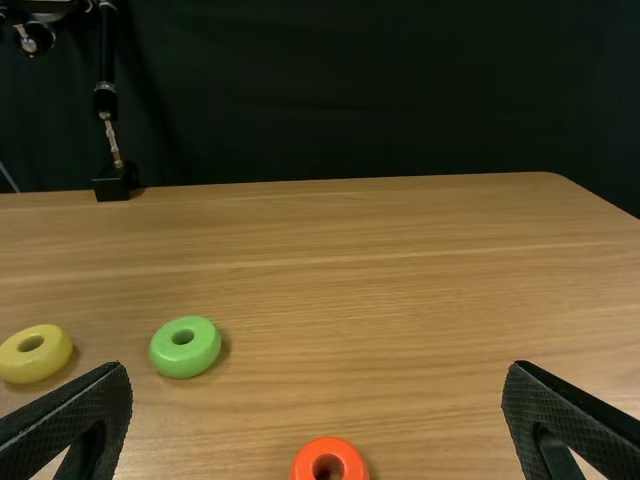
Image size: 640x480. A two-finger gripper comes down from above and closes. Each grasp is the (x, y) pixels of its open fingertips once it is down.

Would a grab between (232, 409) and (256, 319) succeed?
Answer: No

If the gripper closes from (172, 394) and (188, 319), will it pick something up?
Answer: Yes

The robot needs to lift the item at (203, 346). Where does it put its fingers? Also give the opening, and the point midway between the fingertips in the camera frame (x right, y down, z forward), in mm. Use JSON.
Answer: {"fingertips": [[138, 368], [233, 338]], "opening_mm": 73, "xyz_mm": [-98, 87, 302]}

